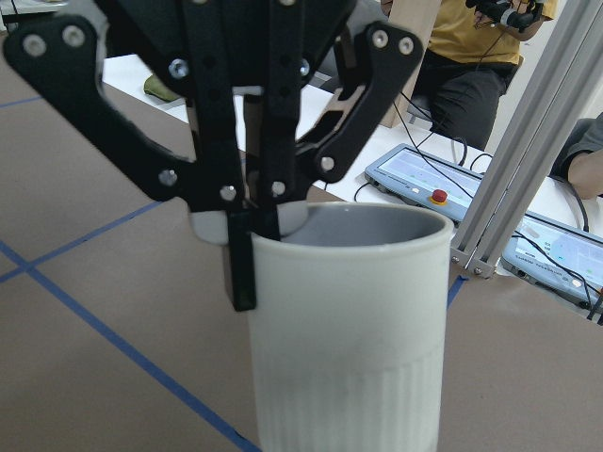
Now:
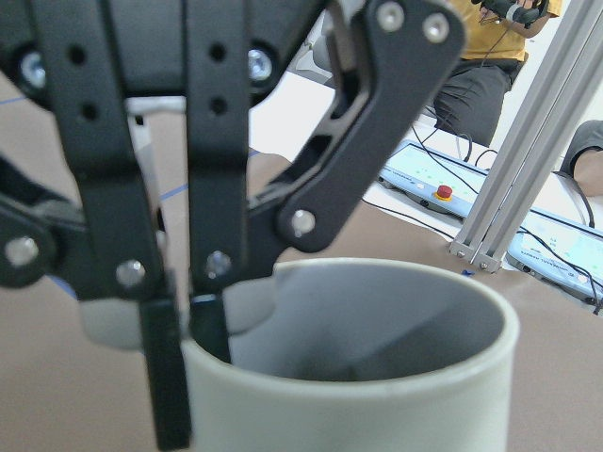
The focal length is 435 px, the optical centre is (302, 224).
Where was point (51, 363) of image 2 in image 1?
[41, 371]
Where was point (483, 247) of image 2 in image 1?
[478, 252]
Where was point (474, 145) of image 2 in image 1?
[469, 149]
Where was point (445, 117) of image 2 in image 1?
[440, 120]
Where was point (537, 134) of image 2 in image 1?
[531, 140]
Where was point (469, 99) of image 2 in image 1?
[464, 102]
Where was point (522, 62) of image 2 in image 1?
[517, 66]
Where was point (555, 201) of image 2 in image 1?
[550, 206]
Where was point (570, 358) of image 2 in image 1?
[564, 364]
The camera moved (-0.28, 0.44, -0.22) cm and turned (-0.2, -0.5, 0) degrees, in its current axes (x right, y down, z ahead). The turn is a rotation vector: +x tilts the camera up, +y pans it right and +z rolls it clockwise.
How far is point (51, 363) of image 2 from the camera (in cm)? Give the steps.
Match in image 1: (41, 371)
Lens distortion: small
With the camera's turn undone = (41, 371) rotated by (0.2, 0.5, 0) degrees = (46, 369)
Shift in y = 369 - 363 = 6 px, too small to triangulate
Depth: about 39.3 cm
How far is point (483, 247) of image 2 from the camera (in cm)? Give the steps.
Match in image 1: (478, 252)
Lens distortion: small
With the camera's turn undone = (478, 252) rotated by (0.2, 0.5, 0) degrees = (482, 251)
Shift in y = 251 - 247 = 4 px, too small to triangulate
Depth: about 58.5 cm
